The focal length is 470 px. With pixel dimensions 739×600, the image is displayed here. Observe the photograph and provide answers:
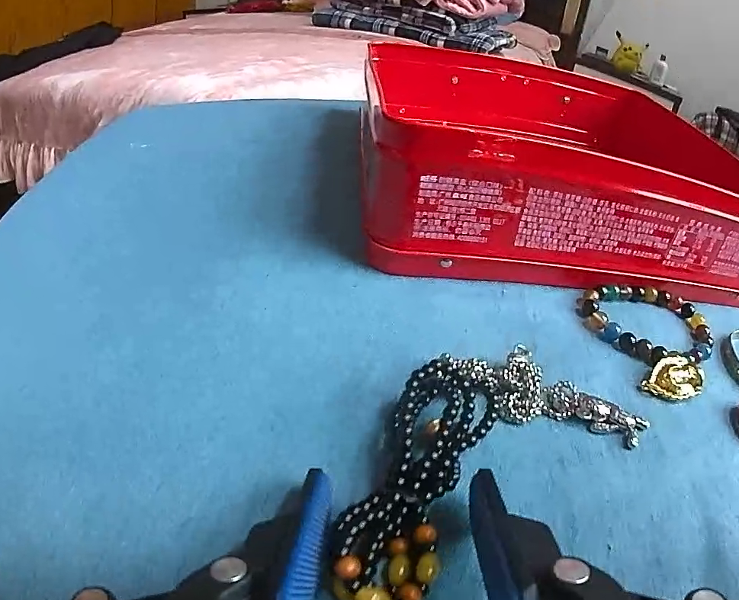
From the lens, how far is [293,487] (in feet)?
0.39

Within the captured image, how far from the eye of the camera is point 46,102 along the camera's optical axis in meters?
0.82

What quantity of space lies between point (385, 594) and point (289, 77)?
75.1 centimetres

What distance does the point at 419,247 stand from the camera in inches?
7.49

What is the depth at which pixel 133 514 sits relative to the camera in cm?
10.8

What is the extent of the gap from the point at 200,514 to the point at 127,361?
0.223ft

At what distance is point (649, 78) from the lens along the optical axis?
159.9 centimetres

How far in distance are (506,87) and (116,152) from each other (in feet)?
1.02

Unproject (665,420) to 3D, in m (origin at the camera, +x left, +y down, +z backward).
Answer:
(-0.111, 0.042, -0.146)

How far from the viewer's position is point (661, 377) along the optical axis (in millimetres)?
157

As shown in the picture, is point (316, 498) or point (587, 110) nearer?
point (316, 498)

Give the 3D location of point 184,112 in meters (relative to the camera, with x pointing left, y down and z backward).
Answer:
(0.171, -0.178, -0.387)

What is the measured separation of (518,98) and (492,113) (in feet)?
0.09

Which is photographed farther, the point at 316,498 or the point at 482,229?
the point at 482,229

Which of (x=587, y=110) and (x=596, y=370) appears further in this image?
(x=587, y=110)

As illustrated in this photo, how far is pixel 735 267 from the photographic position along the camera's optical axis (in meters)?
0.20

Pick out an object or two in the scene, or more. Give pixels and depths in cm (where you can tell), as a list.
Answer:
- black beaded necklace (428, 435)
- pink bed (154, 62): 83.3 cm
- blue table (131, 328): 16.5 cm
- silver chain (558, 397)

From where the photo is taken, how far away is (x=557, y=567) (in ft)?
0.21
